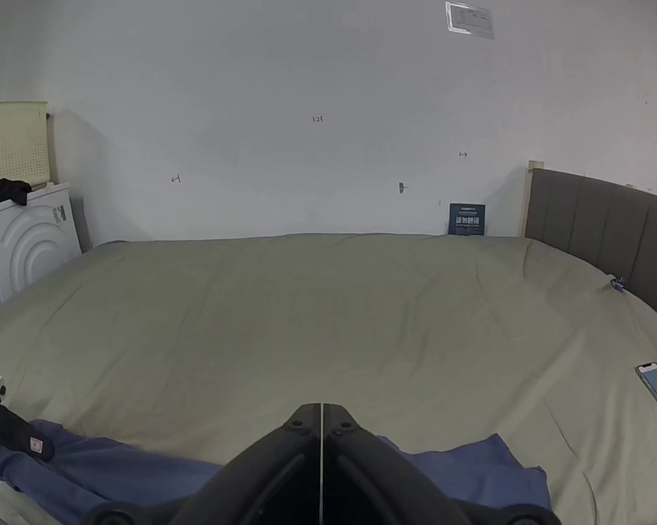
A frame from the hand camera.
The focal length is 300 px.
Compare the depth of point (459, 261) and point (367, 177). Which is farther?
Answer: I think point (367, 177).
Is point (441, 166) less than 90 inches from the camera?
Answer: yes
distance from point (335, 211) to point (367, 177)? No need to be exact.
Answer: Somewhere around 8 inches.
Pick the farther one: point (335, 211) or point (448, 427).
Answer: It's point (335, 211).
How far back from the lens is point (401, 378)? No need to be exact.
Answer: That's 16 inches.
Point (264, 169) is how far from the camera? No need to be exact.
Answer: The camera is 46 inches from point (264, 169).
